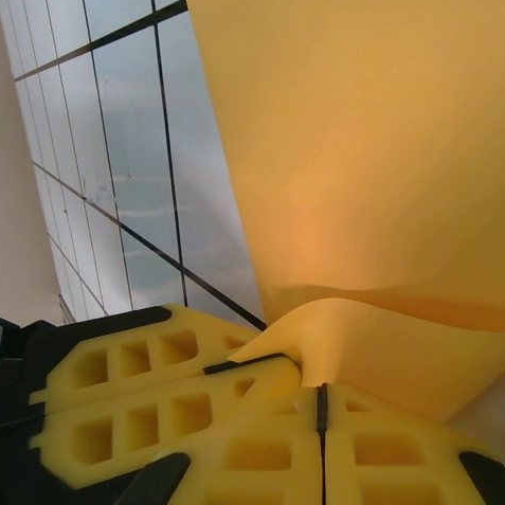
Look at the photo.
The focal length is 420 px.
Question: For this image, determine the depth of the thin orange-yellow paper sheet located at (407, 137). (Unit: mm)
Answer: approx. 77 mm

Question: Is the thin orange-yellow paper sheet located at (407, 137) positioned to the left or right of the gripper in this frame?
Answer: right

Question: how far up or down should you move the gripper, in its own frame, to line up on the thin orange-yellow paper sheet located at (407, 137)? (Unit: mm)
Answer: 57 mm up

